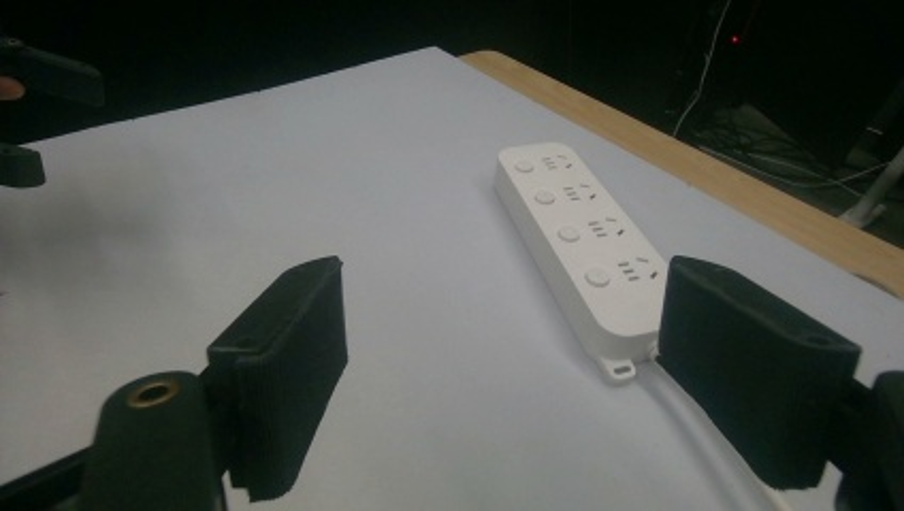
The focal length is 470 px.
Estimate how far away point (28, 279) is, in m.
0.31
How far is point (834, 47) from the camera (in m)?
1.45
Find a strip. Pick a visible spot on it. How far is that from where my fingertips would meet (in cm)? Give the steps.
Where the fingertips would meet: pixel (488, 282), depth ≈ 11.2 cm
Strip: pixel (580, 250), depth ≈ 30.5 cm
Ahead = object depth - fingertip depth = 30.5 - 11.2 = 19.3 cm
Right of the fingertips ≈ 7.6 cm
Down from the fingertips ≈ -1.0 cm
Distance = √(ahead² + right² + down²) = √(19.3² + 7.6² + (-1.0)²) = 20.8 cm
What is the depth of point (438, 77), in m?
0.57
